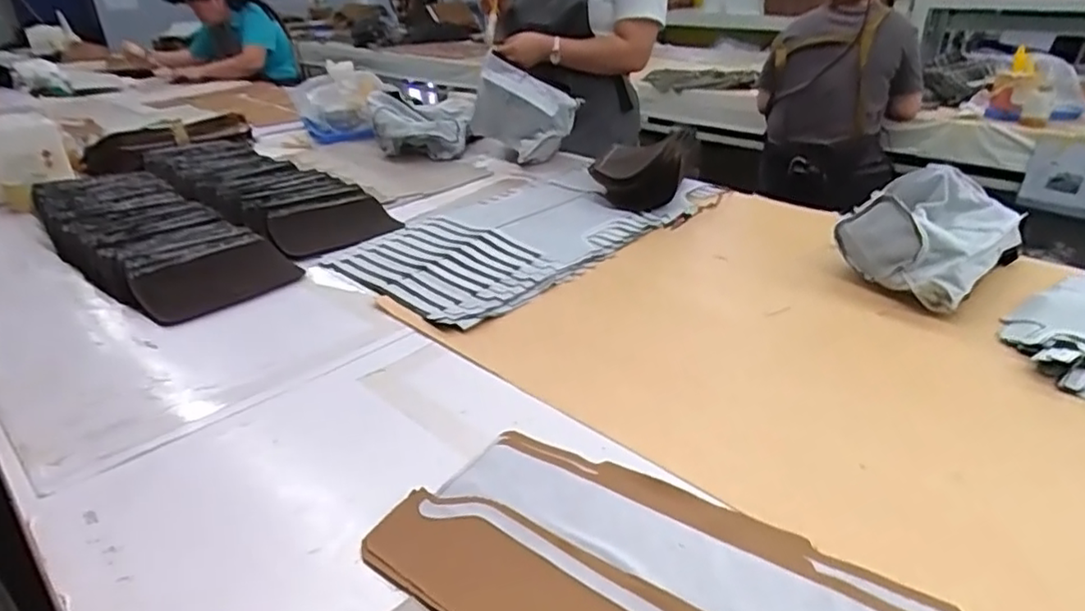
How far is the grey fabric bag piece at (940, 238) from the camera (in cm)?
97.6
